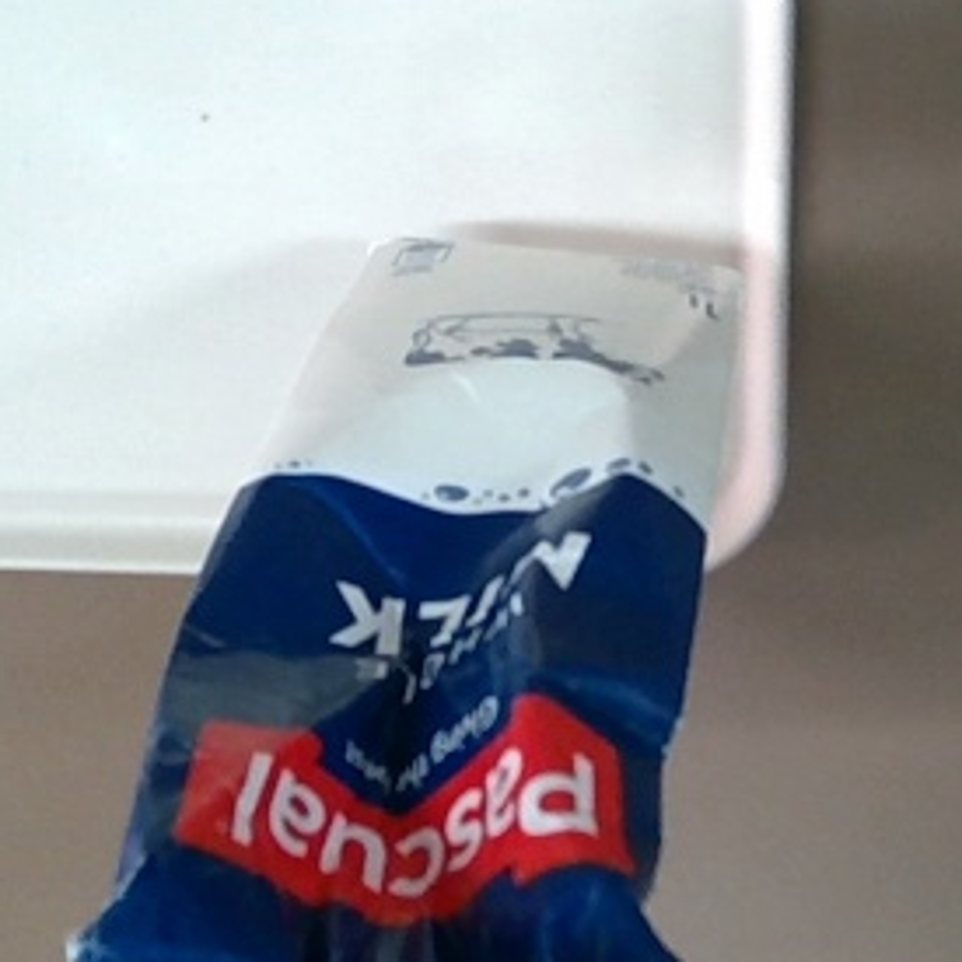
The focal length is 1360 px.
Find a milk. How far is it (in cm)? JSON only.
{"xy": [425, 767], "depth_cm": 13.3}
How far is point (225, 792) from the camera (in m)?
0.13
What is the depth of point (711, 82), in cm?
28.2
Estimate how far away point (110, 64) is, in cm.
30.5
